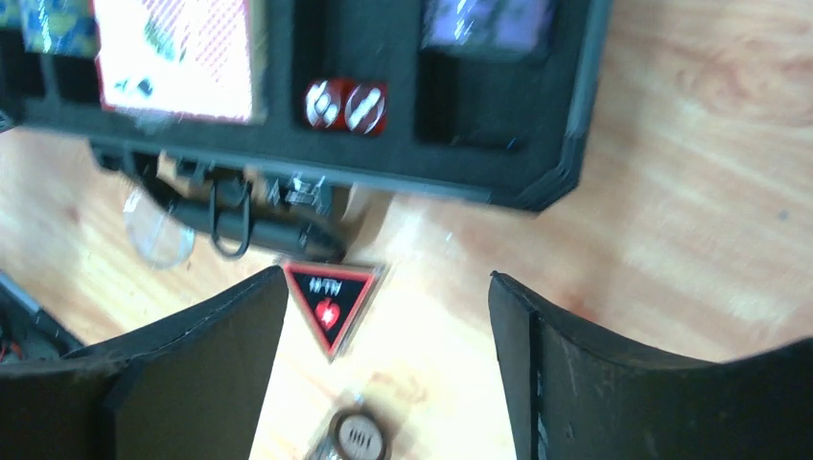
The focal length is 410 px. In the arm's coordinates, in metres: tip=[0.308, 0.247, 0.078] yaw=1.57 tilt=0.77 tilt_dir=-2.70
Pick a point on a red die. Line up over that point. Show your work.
Red die: pixel (365, 107)
Where the gripper would land: (439, 241)
Offset right in the image: about -0.013 m
Offset up in the image: about 0.061 m
Image right, in the arm's axes = (cos(yaw), sin(yaw)) = (cos(1.57), sin(1.57)) = (0.001, 1.000)
Image up, in the arm's axes = (-sin(yaw), cos(yaw)) = (-1.000, 0.001)
Move = offset right * image right + offset up * image up = -0.013 * (0.001, 1.000) + 0.061 * (-1.000, 0.001) = (-0.061, -0.013) m
Goal = tip + move = (0.308, 0.247) + (-0.061, -0.013) = (0.247, 0.234) m
Length of the move = sqrt((-0.061)^2 + (-0.013)^2) = 0.062 m
Lined up to begin with (within 0.02 m)? 0.062 >= 0.02, so no
